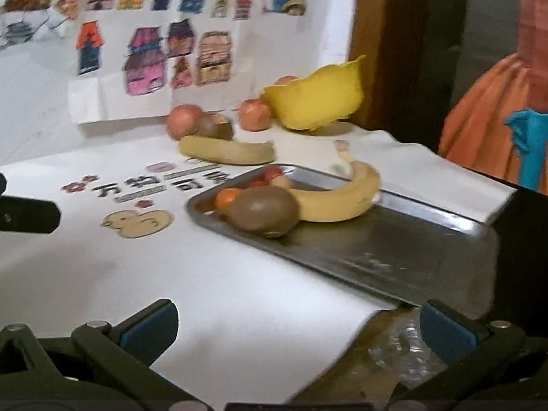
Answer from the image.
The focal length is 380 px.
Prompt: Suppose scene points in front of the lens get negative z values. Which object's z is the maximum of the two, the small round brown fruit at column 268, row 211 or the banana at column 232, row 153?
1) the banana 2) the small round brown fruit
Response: 2

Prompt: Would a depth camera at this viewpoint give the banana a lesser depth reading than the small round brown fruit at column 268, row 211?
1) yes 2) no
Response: 2

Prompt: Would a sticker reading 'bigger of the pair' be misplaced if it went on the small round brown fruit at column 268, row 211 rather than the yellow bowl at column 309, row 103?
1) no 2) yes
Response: 2

